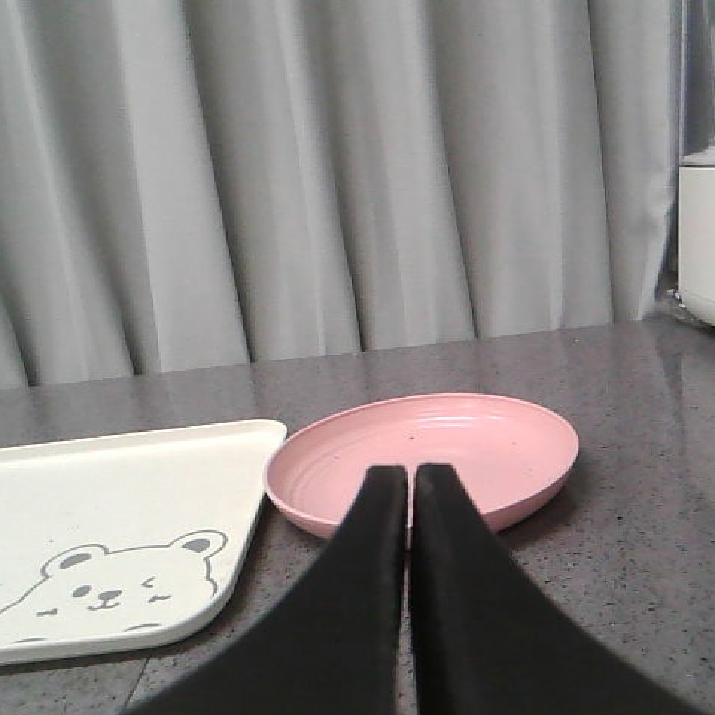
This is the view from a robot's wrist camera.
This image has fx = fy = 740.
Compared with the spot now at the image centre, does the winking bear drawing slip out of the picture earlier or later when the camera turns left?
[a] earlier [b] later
[b] later
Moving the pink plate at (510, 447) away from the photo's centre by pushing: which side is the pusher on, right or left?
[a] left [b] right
[a] left
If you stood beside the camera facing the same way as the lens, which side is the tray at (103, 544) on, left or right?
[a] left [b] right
[a] left
